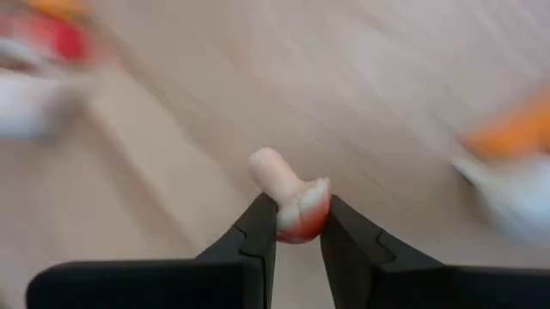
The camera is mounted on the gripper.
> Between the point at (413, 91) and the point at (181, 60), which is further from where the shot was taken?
the point at (181, 60)
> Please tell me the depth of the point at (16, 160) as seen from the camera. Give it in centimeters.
22.7 centimetres
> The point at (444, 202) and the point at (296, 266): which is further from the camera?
the point at (296, 266)
